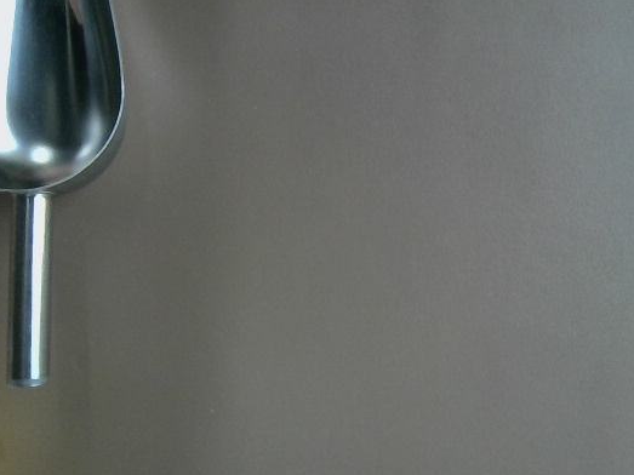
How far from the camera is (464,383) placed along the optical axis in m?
0.342

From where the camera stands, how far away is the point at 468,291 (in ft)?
1.112

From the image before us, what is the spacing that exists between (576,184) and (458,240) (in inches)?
3.13

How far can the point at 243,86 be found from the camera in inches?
13.13

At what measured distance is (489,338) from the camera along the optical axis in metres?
0.340

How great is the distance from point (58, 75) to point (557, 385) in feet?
1.138

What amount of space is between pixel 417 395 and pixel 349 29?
22.5 centimetres

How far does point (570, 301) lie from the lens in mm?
339

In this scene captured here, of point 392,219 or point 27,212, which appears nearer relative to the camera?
point 27,212

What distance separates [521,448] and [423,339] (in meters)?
0.094

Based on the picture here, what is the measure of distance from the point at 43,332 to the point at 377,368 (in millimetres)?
186

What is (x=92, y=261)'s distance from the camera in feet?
1.115

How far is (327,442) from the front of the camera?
13.57 inches

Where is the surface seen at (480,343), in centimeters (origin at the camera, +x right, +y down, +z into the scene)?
(10.1, 6.6, 34.1)

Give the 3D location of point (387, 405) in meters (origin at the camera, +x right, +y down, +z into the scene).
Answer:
(0.043, 0.104, 0.343)

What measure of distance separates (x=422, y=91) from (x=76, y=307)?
0.797ft

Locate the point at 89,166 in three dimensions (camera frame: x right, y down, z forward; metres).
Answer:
(-0.117, -0.036, 0.294)

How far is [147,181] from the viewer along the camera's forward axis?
0.337 meters

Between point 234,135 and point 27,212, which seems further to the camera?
point 234,135

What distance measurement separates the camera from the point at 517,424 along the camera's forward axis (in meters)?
0.343

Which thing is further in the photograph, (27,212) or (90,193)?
(90,193)
